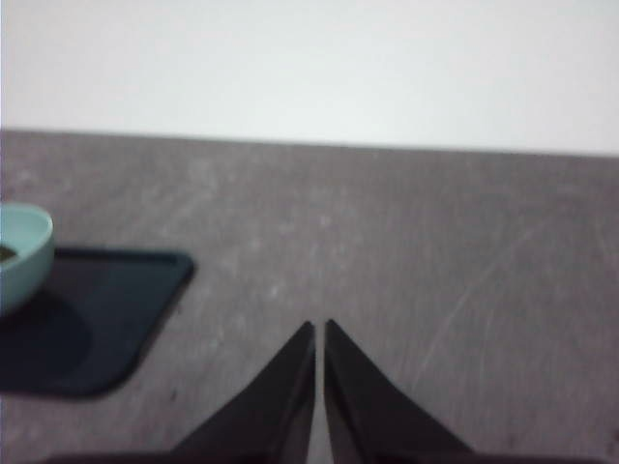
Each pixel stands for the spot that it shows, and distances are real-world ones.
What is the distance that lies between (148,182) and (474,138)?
1.605 feet

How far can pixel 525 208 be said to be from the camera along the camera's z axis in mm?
510

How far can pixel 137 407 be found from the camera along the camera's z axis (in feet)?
0.85

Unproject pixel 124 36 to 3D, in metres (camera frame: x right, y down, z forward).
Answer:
(-0.298, -0.301, 0.676)

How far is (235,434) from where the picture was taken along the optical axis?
0.232ft

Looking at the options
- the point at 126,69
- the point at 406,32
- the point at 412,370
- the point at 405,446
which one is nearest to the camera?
the point at 405,446

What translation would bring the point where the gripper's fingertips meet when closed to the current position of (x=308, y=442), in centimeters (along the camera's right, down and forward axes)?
(-0.3, 2.3, -1.5)

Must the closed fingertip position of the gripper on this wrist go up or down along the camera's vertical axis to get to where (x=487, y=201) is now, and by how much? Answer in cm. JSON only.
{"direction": "up", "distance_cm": 6.5}

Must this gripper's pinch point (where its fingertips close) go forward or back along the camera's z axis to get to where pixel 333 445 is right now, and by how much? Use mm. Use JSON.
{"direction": "back", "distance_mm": 19}

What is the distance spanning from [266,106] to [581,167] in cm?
48.1

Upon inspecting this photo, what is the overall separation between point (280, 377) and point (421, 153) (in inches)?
25.01

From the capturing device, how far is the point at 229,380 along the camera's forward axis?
0.915 ft

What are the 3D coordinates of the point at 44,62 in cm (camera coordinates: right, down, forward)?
(-44.2, -27.3, 70.8)

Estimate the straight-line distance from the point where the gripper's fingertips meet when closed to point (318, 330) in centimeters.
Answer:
20.4

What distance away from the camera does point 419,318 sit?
33.6 cm

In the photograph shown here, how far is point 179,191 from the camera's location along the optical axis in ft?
1.76

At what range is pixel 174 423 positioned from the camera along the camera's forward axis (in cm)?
25.1

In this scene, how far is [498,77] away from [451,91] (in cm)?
6.8

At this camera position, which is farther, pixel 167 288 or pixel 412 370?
pixel 167 288

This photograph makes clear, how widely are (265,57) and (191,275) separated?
420mm

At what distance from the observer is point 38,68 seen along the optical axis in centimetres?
71.3

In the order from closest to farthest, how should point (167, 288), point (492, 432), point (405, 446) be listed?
point (405, 446) → point (492, 432) → point (167, 288)

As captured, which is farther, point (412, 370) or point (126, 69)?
point (126, 69)

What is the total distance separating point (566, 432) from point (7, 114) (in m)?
0.90

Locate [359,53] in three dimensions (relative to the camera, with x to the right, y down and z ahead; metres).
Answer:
(0.063, -0.264, 0.651)

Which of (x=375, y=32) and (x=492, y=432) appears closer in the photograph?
(x=492, y=432)

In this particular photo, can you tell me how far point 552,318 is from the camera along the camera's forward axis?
0.34m
